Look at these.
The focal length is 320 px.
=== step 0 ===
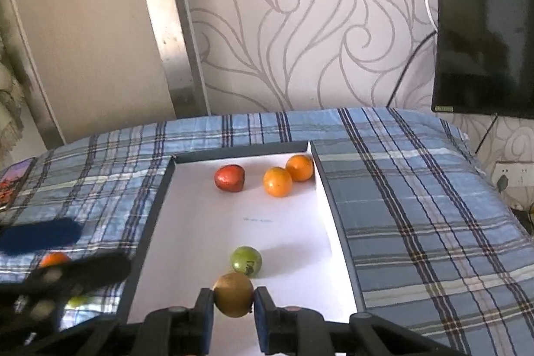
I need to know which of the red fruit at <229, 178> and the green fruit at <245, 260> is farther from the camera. the red fruit
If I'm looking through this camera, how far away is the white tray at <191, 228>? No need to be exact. ~34 cm
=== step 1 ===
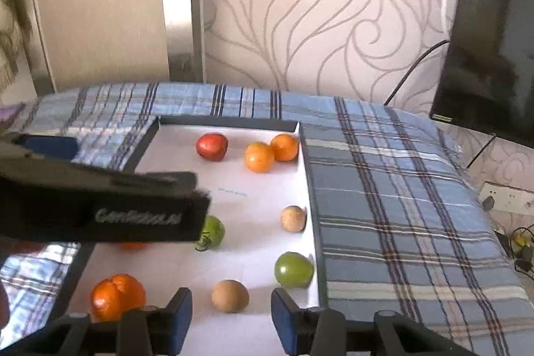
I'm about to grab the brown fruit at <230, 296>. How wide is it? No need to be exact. ~3 cm
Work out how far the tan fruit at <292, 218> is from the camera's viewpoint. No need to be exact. ~27 cm
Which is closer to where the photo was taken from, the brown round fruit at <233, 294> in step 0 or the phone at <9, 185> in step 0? the brown round fruit
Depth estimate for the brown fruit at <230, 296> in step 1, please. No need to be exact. ~21 cm
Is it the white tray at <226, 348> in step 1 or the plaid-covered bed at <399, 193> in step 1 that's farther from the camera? the plaid-covered bed
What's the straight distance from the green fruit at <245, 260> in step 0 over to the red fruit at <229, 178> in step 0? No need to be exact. ~13 cm
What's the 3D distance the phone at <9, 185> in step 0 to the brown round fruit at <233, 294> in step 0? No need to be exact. ~58 cm
